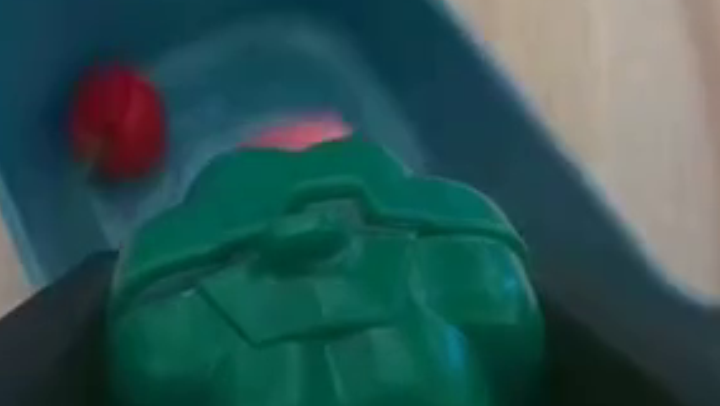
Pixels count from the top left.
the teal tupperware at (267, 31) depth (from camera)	216 mm
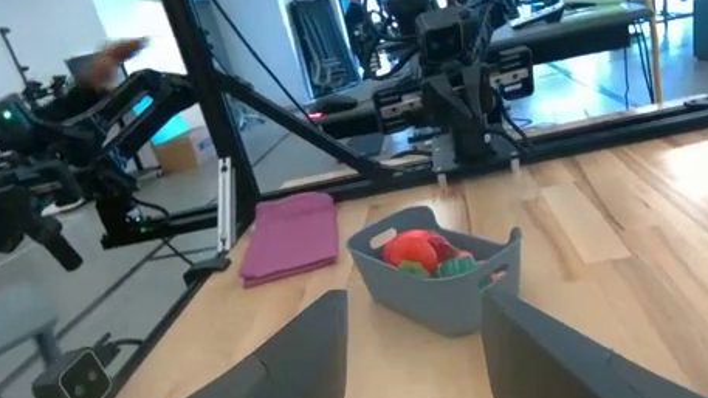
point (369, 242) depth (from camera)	501 mm
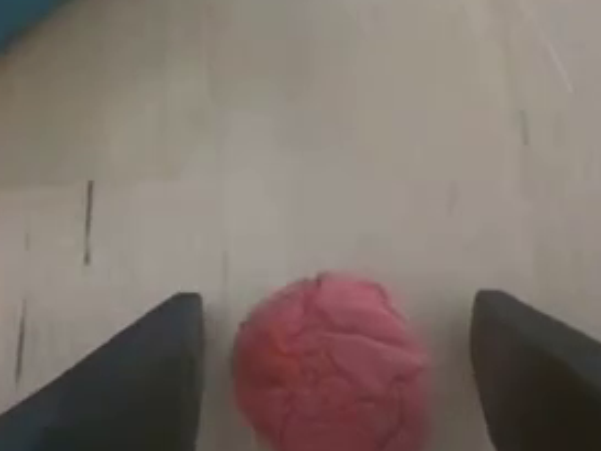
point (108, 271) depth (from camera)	112 mm
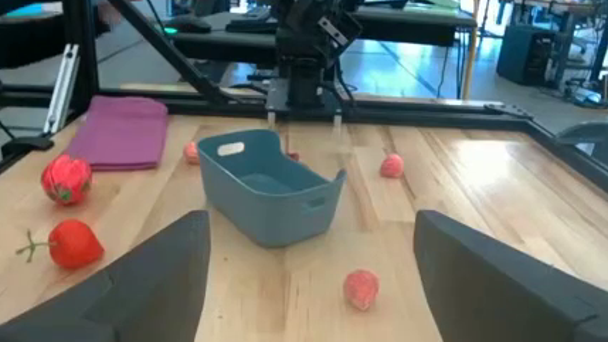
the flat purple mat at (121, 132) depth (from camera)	632 mm
